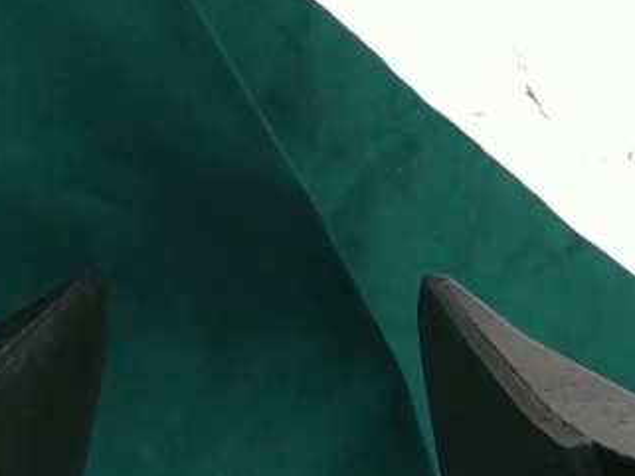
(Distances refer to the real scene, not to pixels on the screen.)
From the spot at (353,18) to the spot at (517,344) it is nine centimetres.
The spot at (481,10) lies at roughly eighteen centimetres from the camera.
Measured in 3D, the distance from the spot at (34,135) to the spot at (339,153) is seven centimetres.
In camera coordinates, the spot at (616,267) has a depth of twenty-one centimetres.
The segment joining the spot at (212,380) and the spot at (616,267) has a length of eleven centimetres.
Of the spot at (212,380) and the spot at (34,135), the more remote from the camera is the spot at (212,380).
